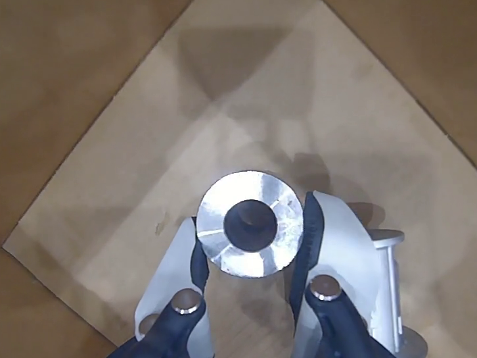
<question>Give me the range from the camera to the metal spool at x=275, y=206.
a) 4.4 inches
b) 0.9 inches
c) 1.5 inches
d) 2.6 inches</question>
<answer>a</answer>
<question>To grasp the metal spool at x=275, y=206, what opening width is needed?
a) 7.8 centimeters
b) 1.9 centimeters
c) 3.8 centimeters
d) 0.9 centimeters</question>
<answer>c</answer>
